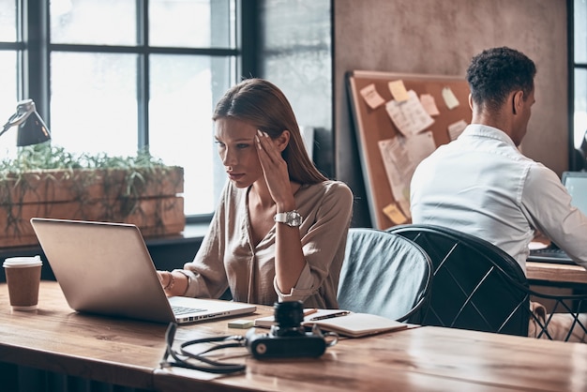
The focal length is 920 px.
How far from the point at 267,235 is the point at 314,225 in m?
0.17

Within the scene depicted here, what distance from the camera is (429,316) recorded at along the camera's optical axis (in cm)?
285

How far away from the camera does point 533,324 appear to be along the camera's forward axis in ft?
9.79

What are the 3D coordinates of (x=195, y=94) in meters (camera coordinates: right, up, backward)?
(-0.47, 0.48, -4.36)

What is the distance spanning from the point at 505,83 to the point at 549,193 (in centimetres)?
49

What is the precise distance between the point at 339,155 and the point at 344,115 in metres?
0.19

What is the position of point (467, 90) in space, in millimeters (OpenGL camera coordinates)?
(887, 538, -4676)

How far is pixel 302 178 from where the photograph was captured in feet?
8.66

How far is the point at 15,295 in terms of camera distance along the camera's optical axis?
2410 mm

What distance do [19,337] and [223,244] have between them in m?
0.86

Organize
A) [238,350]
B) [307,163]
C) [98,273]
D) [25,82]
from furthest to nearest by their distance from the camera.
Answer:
[25,82] > [307,163] > [98,273] > [238,350]

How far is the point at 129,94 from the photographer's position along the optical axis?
163 inches

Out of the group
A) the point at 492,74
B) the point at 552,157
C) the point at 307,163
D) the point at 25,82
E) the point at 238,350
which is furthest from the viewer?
the point at 552,157

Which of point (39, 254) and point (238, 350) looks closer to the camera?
point (238, 350)

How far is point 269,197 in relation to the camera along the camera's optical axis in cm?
268

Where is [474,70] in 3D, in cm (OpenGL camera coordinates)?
(63, 44, -320)

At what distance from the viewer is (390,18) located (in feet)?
14.6

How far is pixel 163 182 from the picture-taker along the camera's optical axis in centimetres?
373

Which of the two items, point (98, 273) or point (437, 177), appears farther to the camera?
point (437, 177)

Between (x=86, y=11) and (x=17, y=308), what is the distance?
1.93 meters

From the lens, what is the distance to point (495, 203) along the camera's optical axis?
9.66 feet

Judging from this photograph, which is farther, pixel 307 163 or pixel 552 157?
pixel 552 157

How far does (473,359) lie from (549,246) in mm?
2000
